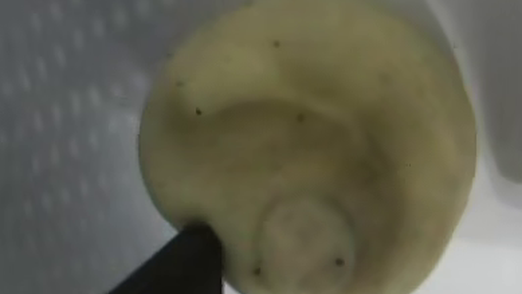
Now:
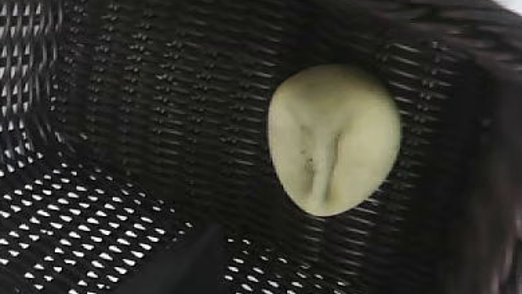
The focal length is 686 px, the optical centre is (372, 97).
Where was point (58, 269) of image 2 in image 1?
out of view
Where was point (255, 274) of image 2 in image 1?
out of view
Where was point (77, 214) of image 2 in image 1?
out of view
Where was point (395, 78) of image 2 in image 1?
out of view
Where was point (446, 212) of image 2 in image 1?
out of view
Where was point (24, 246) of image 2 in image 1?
out of view
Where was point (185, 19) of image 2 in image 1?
out of view
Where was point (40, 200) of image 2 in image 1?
out of view
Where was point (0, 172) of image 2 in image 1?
out of view
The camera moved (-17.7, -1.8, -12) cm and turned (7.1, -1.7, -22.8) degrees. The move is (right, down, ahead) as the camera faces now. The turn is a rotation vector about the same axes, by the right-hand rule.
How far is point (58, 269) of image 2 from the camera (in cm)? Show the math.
In image 1: out of view, so can't triangulate
Estimated depth ≈ 30.5 cm
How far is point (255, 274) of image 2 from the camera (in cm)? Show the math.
In image 1: out of view, so can't triangulate
Estimated depth ≈ 31.8 cm
